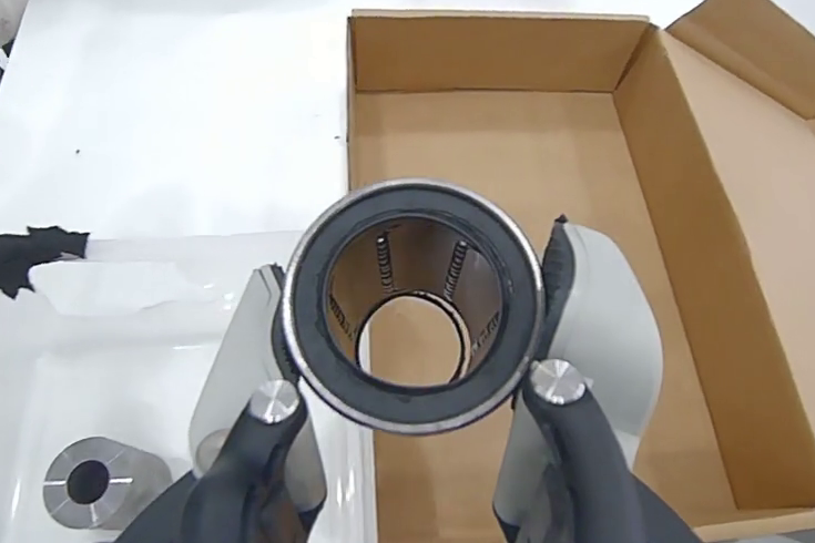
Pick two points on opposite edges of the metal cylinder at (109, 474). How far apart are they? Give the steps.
True span ≈ 3.6 cm
Endpoints: (91, 529), (120, 443)
Span in the image = √((120 − 91)² + (529 − 443)²) = 91 px
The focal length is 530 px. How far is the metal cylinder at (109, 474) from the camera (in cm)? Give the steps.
Depth = focal length × true span / span in the image = 530 × 3.6 / 91 = 21.0 cm
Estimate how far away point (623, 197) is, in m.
0.371
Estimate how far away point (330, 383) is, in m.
0.102
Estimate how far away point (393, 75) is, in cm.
38.3
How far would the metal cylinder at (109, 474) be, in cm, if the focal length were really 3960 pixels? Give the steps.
Depth = focal length × true span / span in the image = 3960 × 3.6 / 91 = 156.7 cm
